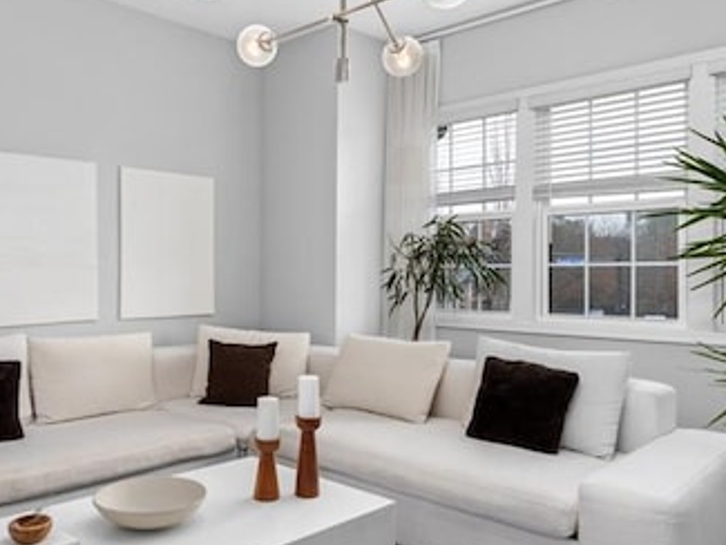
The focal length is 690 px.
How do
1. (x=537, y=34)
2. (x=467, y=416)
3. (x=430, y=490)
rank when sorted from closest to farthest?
(x=430, y=490) < (x=467, y=416) < (x=537, y=34)

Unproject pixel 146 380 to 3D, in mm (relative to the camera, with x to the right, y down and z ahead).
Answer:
(-1251, 624, 3837)

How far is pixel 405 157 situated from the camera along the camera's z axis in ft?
16.3

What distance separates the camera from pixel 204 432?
338 cm

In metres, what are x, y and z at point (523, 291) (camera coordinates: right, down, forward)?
(1.01, 0.13, 4.53)

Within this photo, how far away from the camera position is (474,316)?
4744 millimetres

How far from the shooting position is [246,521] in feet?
7.15

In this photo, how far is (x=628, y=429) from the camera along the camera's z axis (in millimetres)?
3105

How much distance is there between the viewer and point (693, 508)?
2366mm

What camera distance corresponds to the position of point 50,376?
11.3ft

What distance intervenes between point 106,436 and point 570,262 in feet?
9.66

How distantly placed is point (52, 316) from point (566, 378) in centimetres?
281

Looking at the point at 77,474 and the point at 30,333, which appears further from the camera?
the point at 30,333

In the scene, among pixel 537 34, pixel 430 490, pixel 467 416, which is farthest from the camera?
pixel 537 34

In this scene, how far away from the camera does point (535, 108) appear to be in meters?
4.55

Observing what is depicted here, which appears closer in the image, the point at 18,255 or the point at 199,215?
the point at 18,255

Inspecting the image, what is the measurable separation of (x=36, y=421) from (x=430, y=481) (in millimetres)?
2044

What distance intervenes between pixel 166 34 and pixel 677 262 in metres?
3.43

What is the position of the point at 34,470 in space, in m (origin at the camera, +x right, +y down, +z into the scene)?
(-1.36, 0.82, 2.70)

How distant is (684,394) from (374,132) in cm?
261

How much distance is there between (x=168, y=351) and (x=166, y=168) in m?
1.25

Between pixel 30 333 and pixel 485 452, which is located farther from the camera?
pixel 30 333

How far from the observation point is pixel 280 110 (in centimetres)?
502
